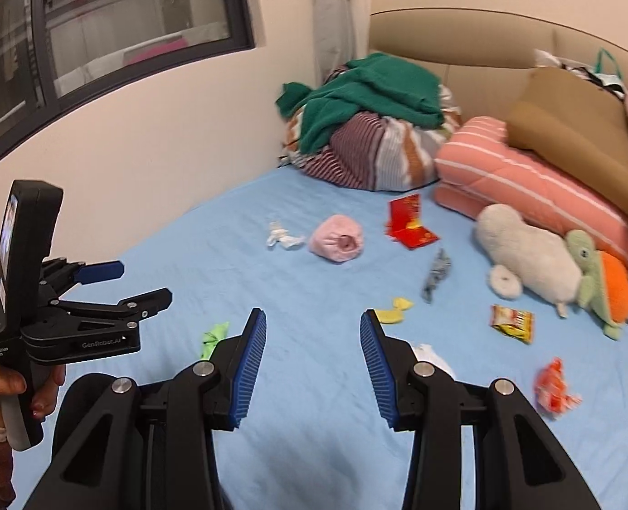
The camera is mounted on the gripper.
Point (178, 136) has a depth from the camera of 75.5 cm.
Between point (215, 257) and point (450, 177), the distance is 61.0 cm.
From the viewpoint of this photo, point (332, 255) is 57.3 cm away.
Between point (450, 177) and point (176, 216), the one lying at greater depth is point (176, 216).
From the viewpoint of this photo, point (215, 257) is 66.2 cm away.
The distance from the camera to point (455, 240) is 59.2 cm.
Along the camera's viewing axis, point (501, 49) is 61.6 cm out.
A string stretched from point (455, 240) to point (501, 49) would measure 77.6 cm.
